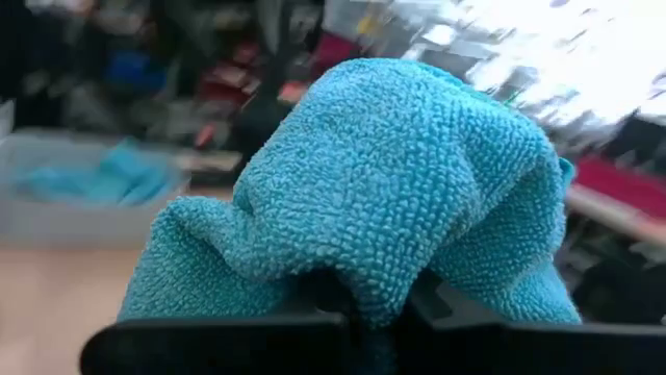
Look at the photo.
i need the depth for the spot at (223, 160)
Measure in inches. No need to be exact. Digits only.
Answer: 25
how far is the spot at (273, 213) from the teal towel seen at (385, 198) in real life
Measure in inches. No need to be exact. Digits only.
Answer: 1
Let me know the depth of the teal towel seen at (385, 198). Measure in inches. No need to be exact. Digits only.
Answer: 3
How much distance separates the camera from the spot at (521, 303) (inches)? No need to be exact. Digits only.
Answer: 4
how far away is the spot at (510, 131) from the camera in this shot
Measure in inches. No need to be exact. Digits only.
Answer: 3
Need depth of the spot at (429, 172) from the camera. Measure in inches. No need to be exact. Digits only.
Answer: 3
Is the spot at (273, 213) nearer to the point the photo was taken from than the spot at (616, 77)?
Answer: yes
